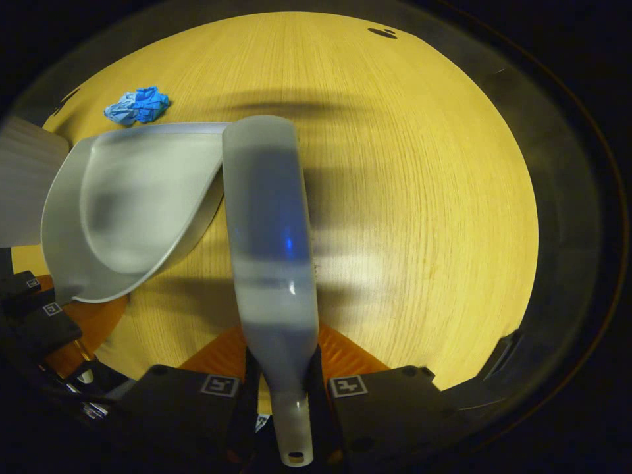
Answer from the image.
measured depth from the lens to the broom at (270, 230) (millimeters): 81
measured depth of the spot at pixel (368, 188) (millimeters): 146
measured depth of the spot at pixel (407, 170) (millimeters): 148
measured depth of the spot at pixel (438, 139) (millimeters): 150
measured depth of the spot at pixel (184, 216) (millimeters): 137
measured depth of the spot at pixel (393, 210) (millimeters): 147
